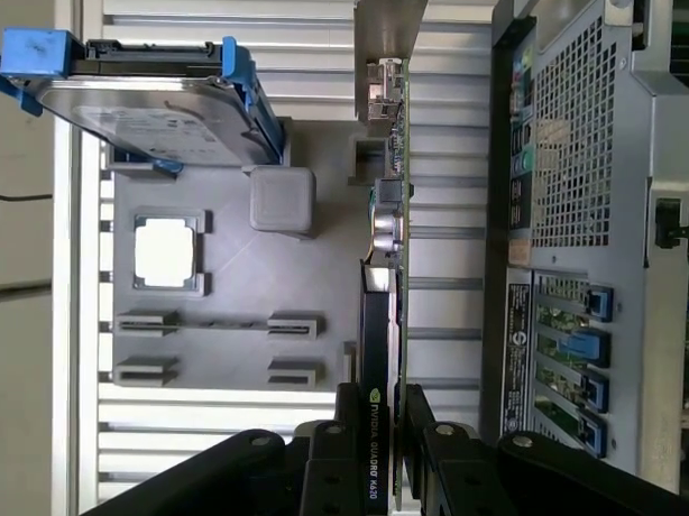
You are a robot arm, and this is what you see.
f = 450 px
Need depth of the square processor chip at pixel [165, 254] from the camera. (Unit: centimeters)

Close to 32.2 centimeters.

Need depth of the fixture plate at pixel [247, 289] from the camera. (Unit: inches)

I'd say 13.3 inches.

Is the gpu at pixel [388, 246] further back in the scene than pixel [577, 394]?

No.

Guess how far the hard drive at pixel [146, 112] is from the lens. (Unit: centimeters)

22.0 centimeters.

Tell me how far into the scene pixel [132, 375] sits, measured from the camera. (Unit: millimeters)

About 319 millimeters from the camera.

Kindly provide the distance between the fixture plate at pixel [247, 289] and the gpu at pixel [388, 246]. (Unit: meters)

~0.205 meters

